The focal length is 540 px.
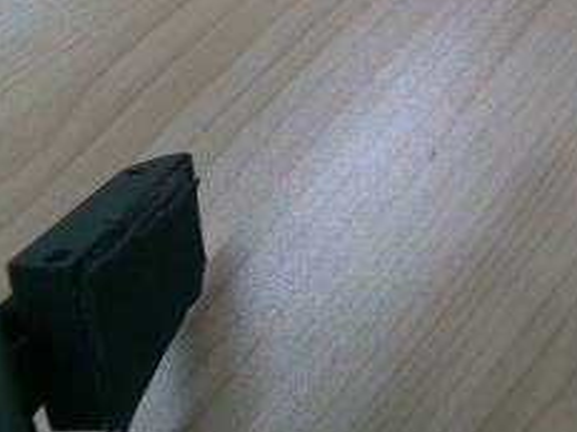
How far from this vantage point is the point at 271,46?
5.41 inches

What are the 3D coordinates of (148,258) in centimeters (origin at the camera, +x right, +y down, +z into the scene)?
(-1.9, 0.6, 8.2)

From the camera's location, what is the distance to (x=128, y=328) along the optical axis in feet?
0.255

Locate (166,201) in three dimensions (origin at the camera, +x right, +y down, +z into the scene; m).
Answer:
(-0.018, -0.002, 0.088)

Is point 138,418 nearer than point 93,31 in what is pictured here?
Yes

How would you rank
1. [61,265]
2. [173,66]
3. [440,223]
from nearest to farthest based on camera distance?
[61,265]
[440,223]
[173,66]

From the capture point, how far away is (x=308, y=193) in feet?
0.397

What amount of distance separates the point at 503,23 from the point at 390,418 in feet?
0.334

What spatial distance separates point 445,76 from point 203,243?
71mm

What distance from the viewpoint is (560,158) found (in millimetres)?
118

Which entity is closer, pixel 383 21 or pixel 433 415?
pixel 433 415

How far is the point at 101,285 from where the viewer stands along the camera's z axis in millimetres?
71

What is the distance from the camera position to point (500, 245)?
112mm

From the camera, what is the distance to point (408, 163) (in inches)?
4.78

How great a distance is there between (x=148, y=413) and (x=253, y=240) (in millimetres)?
38

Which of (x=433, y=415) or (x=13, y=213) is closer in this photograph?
(x=433, y=415)

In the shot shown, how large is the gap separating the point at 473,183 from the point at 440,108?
0.069 feet

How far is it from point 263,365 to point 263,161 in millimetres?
45

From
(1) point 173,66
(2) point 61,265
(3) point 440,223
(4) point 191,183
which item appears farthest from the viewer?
(1) point 173,66

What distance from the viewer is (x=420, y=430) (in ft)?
0.328

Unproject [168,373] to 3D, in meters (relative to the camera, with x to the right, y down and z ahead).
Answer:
(-0.022, 0.030, 0.110)

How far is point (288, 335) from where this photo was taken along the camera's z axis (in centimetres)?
11.0

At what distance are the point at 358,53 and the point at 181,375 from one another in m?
0.085
